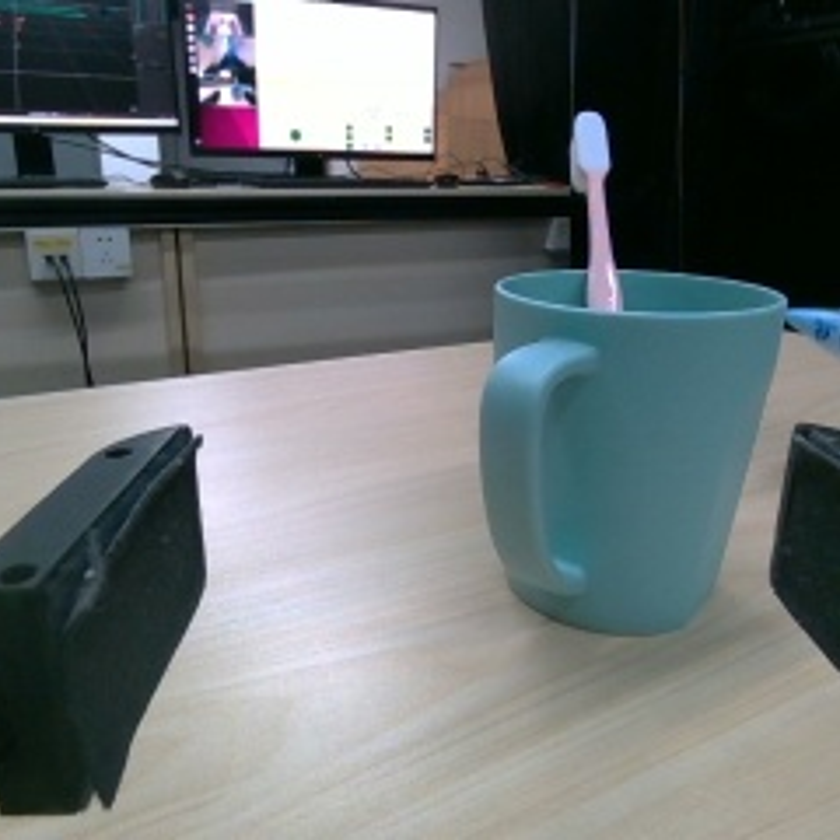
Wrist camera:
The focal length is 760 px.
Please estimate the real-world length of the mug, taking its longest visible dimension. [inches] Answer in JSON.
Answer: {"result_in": 4.9}
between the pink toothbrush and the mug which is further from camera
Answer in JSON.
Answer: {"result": "pink toothbrush"}
